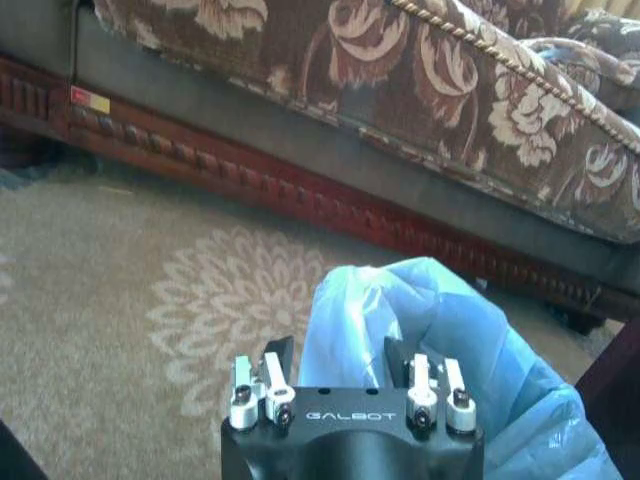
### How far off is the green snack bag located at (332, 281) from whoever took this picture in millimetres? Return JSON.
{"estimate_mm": null}

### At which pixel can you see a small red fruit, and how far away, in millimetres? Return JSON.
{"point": null, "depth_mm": null}

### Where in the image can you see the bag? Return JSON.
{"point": [431, 339]}

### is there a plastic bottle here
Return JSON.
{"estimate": false}

